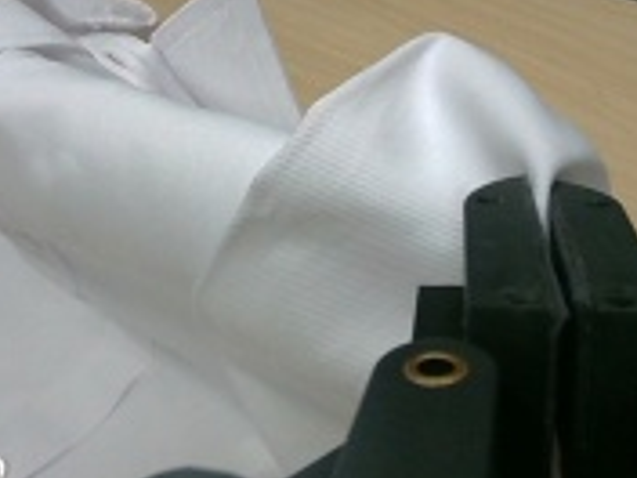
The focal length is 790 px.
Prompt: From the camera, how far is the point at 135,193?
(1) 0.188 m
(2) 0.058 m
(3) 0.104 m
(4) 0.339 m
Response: 1

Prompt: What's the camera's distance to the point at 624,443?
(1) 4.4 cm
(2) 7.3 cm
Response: 2

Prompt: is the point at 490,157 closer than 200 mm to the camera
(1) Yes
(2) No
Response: 1

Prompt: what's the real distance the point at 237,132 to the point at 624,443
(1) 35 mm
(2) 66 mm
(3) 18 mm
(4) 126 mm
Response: 4

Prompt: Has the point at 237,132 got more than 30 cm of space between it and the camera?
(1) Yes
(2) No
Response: 2

